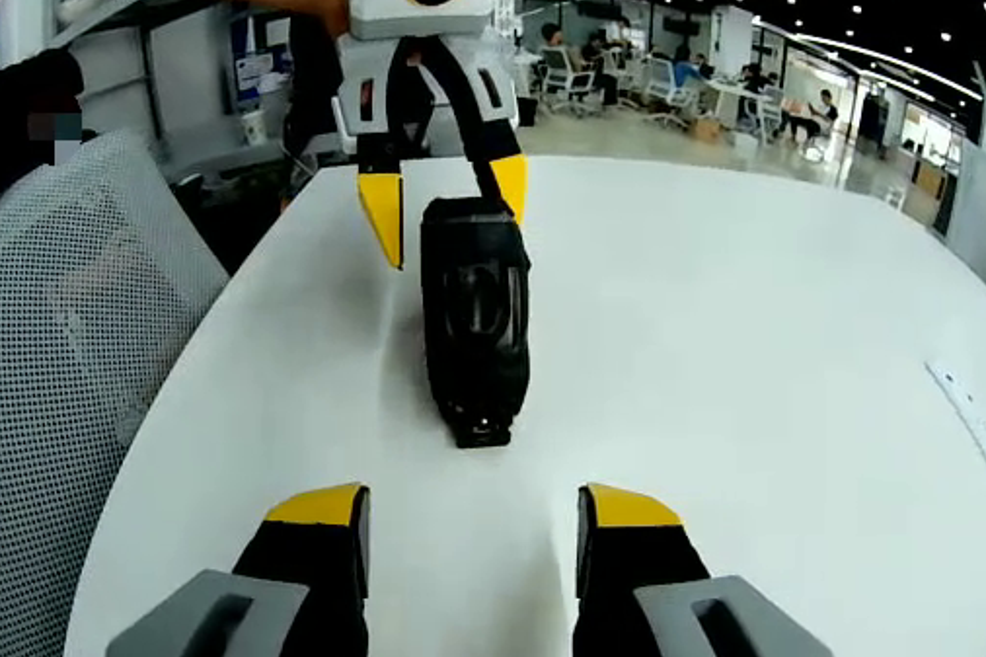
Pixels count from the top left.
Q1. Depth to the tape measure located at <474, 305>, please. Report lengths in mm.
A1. About 170 millimeters

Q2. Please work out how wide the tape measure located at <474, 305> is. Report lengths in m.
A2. About 0.045 meters

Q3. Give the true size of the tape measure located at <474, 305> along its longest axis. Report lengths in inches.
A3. About 4.5 inches

